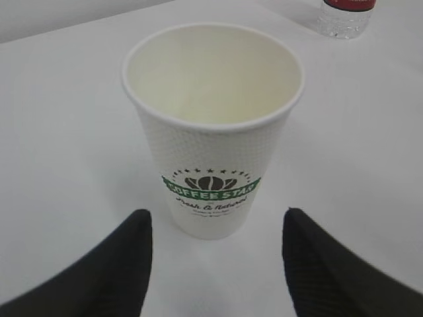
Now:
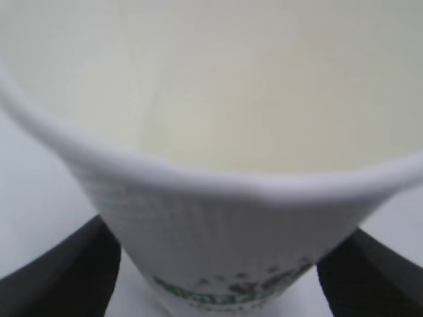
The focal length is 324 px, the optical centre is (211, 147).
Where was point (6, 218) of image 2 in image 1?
[81, 156]
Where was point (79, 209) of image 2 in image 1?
[122, 156]
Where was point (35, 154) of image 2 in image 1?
[100, 123]
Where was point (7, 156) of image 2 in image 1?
[83, 122]
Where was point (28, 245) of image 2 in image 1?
[92, 170]
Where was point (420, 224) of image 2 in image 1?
[331, 189]
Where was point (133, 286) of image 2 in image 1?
[147, 197]
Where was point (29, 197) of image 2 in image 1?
[94, 146]
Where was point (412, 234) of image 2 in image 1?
[323, 194]
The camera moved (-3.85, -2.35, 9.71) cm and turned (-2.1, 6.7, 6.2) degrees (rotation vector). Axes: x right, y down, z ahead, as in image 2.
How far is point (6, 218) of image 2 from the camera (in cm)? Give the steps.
In image 1: (81, 156)
Lens distortion: small
Corrected for the turn = (81, 156) rotated by (2.1, -6.7, -6.2) degrees = (36, 161)
Disparity in y = 161 − 218 = -57 px
Pixels from centre = 161 − 147 = 14 px
Depth = (focal length × move down − pixels from centre × move ahead) ÷ disparity = (324 × (-2.35) − 14 × 9.71) ÷ (-57) = (-761.4 − 135.94) ÷ (-57) = -897.34 ÷ (-57) = 15.7 cm
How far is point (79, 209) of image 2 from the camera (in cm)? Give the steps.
In image 1: (122, 156)
Lens distortion: small
Corrected for the turn = (122, 156) rotated by (2.1, -6.7, -6.2) degrees = (81, 156)
Disparity in y = 156 − 209 = -53 px
Pixels from centre = 156 − 147 = 9 px
Depth = (focal length × move down − pixels from centre × move ahead) ÷ disparity = (324 × (-2.35) − 9 × 9.71) ÷ (-53) = (-761.4 − 87.39) ÷ (-53) = -848.79 ÷ (-53) = 16.0 cm
